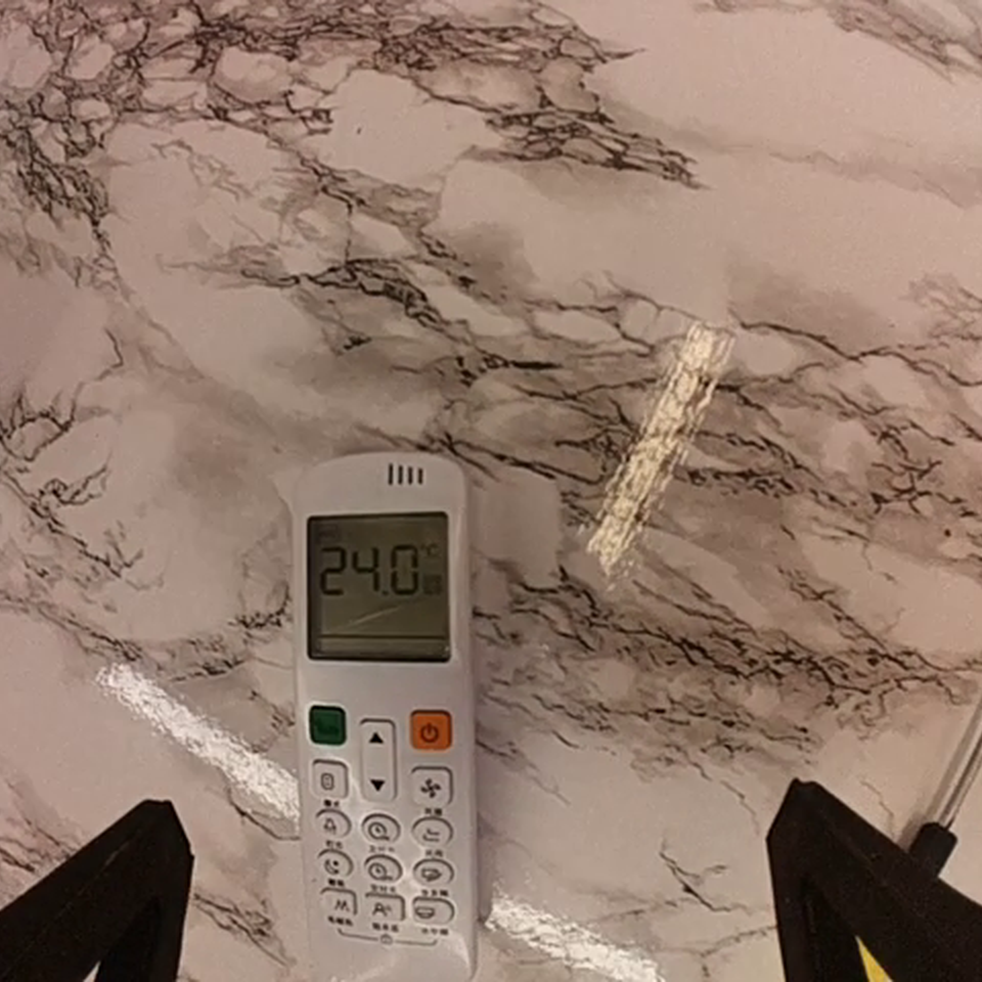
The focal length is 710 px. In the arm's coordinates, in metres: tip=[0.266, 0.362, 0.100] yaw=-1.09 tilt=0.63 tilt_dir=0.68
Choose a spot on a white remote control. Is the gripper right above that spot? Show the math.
White remote control: at (375, 717)
Spot straight below the gripper: (523, 729)
Gap right in the picture ≈ -0.035 m
Gap up in the picture ≈ 0.006 m
Picture right, in the arm's axes = (cos(yaw), sin(yaw)) = (cos(-1.09), sin(-1.09)) = (0.462, -0.887)
Picture up, in the arm's axes = (-sin(yaw), cos(yaw)) = (0.887, 0.462)
Move = gap right × picture right + gap up × picture up = -0.035 × (0.462, -0.887) + 0.006 × (0.887, 0.462) = (-0.011, 0.034) m
New position = tip + move = (0.266, 0.362) + (-0.011, 0.034) = (0.255, 0.396) m
Length of the move = √((-0.011)² + 0.034²) = 0.036 m
Lined up (within 0.02 m)? 0.036 ≥ 0.02, so no
